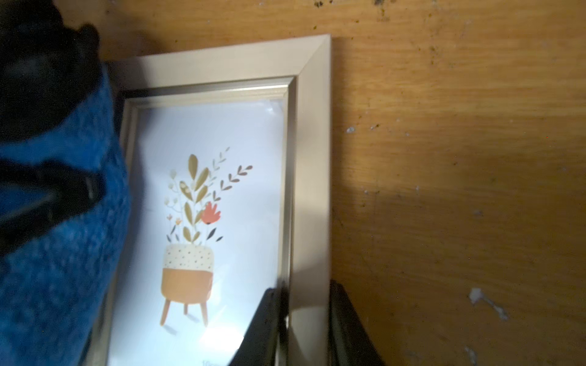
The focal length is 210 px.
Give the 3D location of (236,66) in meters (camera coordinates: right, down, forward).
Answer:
(-0.031, -0.059, 0.112)

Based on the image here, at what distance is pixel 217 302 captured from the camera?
10.3 centimetres

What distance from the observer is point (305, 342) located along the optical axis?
81mm

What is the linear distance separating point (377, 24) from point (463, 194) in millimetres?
95

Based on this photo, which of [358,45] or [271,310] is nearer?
[271,310]

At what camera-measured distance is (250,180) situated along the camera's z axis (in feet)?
0.361

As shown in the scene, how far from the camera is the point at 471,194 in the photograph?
95 millimetres

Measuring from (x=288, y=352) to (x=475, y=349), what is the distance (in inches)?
3.28

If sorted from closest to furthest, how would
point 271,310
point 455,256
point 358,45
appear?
point 271,310 < point 455,256 < point 358,45

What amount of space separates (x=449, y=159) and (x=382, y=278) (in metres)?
0.062

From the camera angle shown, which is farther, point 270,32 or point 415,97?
point 270,32

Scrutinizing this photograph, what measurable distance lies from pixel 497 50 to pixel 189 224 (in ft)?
0.586

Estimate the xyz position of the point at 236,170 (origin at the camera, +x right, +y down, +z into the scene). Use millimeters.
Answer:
(-31, -6, 112)

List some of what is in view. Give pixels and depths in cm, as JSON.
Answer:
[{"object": "cloth", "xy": [63, 253], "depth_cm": 8.5}]

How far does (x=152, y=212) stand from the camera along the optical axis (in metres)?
0.114

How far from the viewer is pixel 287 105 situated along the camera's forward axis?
0.107m

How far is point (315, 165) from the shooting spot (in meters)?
0.096

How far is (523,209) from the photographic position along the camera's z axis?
0.299ft
